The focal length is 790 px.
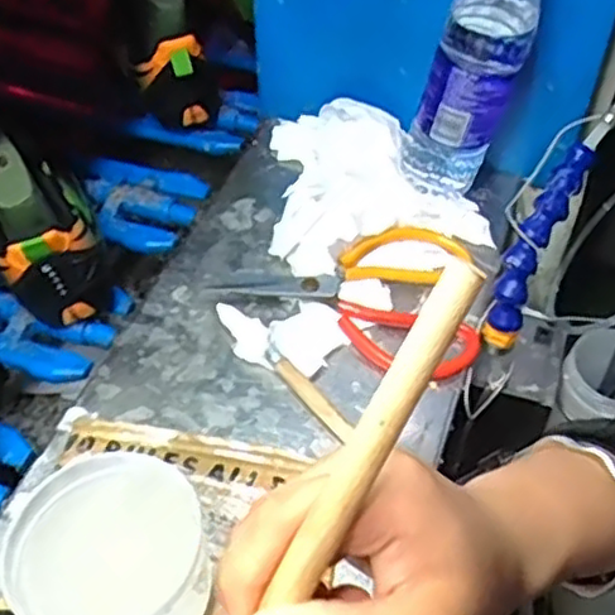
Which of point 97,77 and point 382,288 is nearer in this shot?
point 382,288

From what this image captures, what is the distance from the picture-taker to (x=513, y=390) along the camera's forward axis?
62.7 centimetres

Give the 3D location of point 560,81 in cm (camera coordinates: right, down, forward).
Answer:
(20.4, -18.3, 63.1)

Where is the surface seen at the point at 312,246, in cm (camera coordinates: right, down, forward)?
(0.4, -4.6, 60.2)

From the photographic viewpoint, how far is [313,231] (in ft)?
1.991

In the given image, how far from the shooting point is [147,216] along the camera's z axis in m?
0.716

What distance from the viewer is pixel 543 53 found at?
61.8 centimetres

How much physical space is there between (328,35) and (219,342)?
0.280 meters

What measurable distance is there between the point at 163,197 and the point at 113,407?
0.817 feet

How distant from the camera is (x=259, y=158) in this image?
0.712 metres

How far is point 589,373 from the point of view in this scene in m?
0.698

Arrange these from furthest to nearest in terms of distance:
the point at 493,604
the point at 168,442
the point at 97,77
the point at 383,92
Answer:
the point at 97,77 > the point at 383,92 > the point at 168,442 > the point at 493,604

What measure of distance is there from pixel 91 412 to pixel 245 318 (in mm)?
120

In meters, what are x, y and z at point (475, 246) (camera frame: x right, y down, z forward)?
(0.137, -0.049, 0.643)

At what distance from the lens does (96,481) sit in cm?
42.2

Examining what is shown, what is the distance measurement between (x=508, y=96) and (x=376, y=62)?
11.4 cm

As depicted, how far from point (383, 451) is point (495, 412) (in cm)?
44.3

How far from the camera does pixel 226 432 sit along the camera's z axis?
0.523 m

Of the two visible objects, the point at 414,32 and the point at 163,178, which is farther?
the point at 163,178

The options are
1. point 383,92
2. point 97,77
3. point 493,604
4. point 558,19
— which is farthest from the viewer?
point 97,77

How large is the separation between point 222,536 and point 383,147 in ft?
1.196

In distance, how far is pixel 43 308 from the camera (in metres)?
0.593

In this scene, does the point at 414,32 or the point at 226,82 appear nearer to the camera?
the point at 414,32
